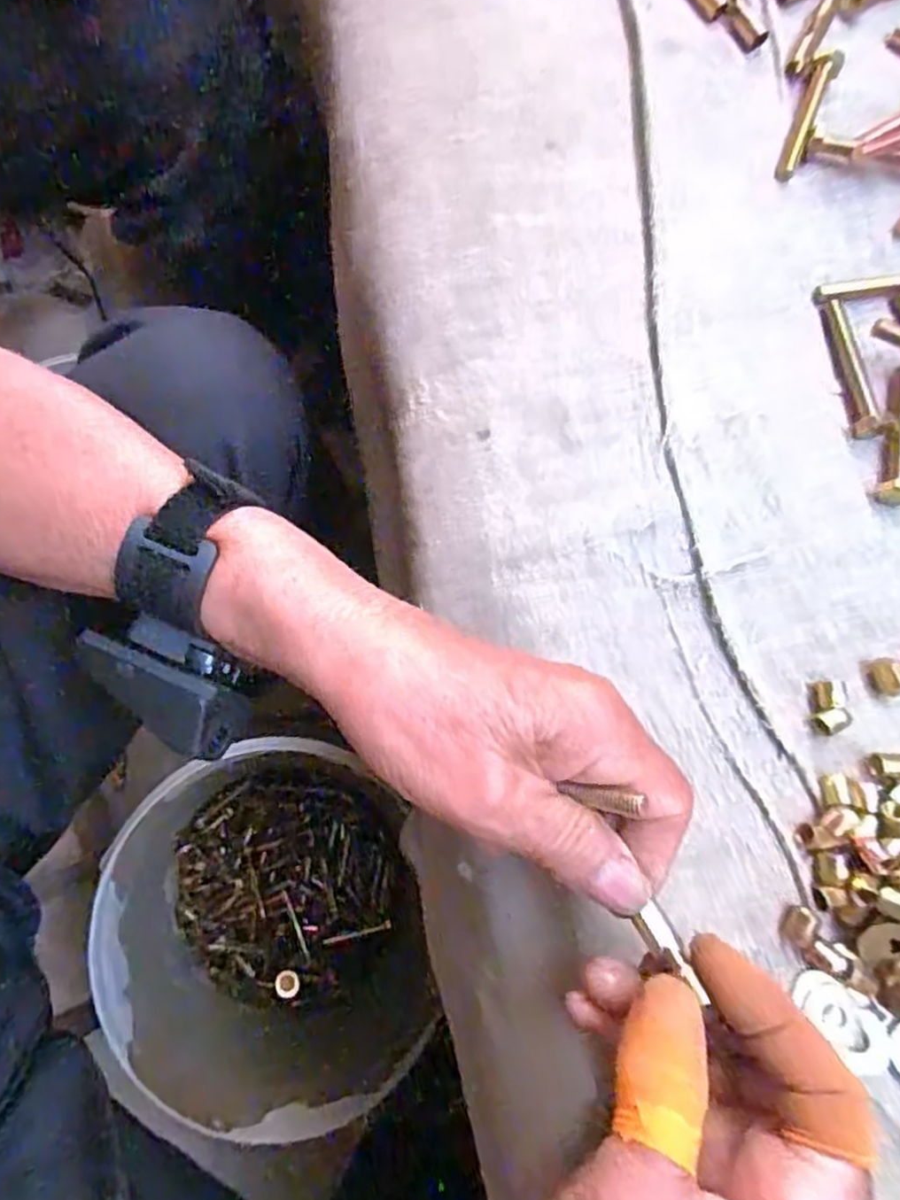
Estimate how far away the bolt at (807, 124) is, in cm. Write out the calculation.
Opposite edges: (831, 51), (777, 181)
Physical size ~ 6.7 cm
Apparent size = sqrt((831 - 777)**2 + (181 - 51)**2) = 141 px
Focal length ~ 700 px
Depth = focal length * physical size / apparent size = 700 * 6.7 / 141 = 33.3 cm
